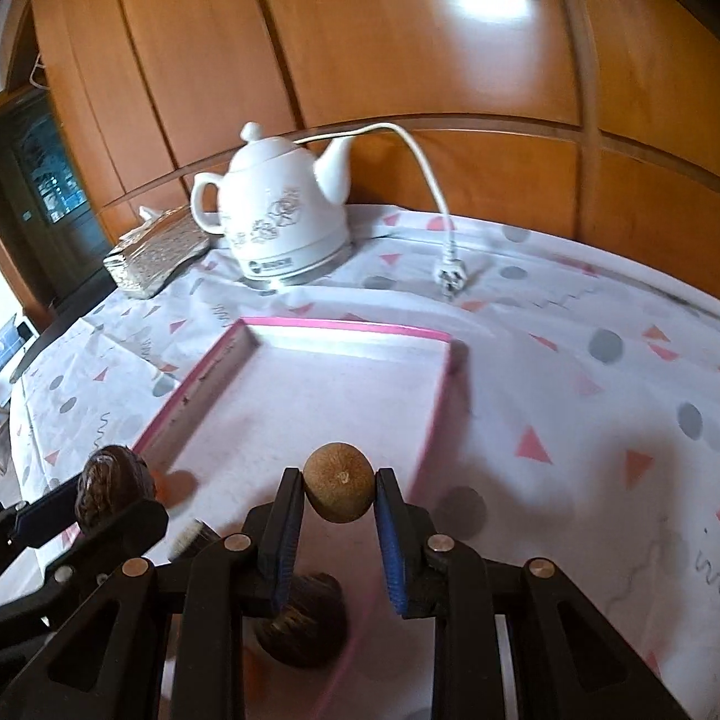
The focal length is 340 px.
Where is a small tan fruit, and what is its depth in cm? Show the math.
Position in the image: (338, 490)
Edge pixels: (321, 446), (358, 519)
Span in the image = √((358 - 321)² + (519 - 446)²) = 82 px
Real span ≈ 2.7 cm
Distance = focal length × real span / span in the image = 340 × 2.7 / 82 = 11.2 cm
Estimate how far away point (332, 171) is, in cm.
31.2
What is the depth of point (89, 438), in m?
0.282
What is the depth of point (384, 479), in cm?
11.0
